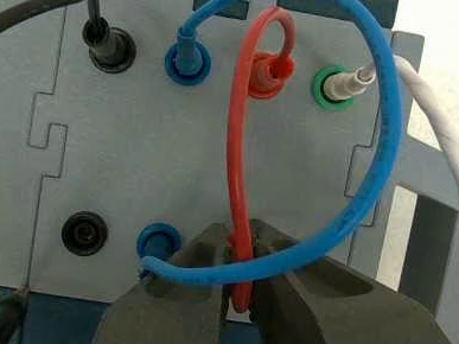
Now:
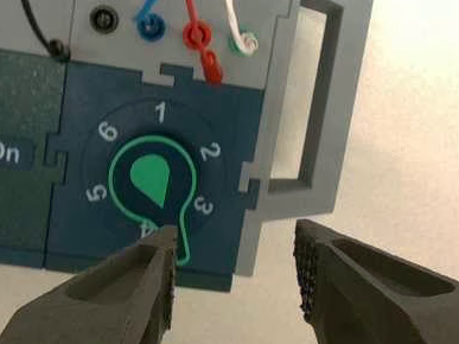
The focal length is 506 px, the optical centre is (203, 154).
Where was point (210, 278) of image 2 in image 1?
out of view
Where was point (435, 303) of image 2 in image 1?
on the gripper
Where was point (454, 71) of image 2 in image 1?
out of view
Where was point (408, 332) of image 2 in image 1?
on the gripper
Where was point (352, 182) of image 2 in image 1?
out of view
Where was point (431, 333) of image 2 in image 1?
on the gripper
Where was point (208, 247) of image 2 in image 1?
out of view
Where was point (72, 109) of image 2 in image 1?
out of view
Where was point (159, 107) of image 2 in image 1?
out of view
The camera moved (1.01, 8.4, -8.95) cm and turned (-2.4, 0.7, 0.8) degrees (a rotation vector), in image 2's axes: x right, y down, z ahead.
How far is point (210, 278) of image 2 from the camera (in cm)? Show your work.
In image 1: out of view, so can't triangulate
Estimated depth ≈ 27.0 cm
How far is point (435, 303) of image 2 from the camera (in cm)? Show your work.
In image 1: it moves with the camera, so can't triangulate
Estimated depth ≈ 8.4 cm
